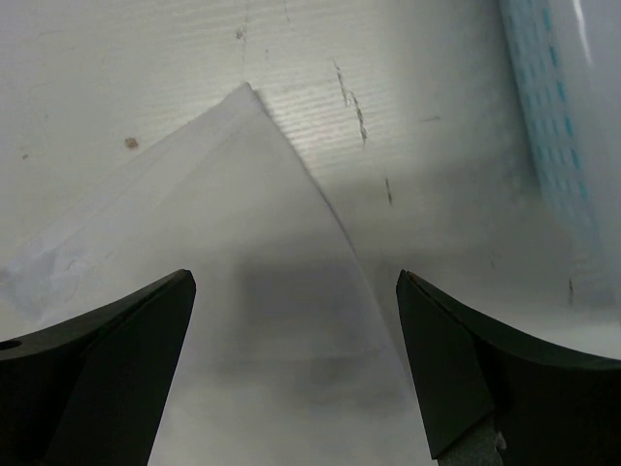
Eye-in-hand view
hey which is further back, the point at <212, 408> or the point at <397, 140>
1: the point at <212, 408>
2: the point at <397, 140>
1
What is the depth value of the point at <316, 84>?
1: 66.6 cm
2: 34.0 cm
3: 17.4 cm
3
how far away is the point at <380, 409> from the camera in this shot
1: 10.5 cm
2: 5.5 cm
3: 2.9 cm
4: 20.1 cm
4
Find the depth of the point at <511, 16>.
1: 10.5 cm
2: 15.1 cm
2
